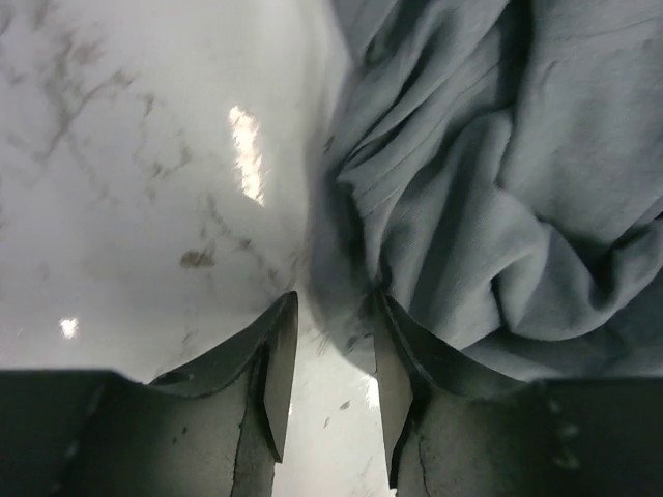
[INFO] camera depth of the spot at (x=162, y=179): 11.3cm
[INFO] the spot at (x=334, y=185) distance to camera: 14.4cm
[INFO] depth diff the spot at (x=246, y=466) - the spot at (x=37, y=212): -2.9cm
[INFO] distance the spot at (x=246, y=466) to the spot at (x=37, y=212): 8.1cm
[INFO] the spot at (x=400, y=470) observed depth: 8.6cm
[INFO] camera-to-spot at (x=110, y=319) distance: 12.0cm
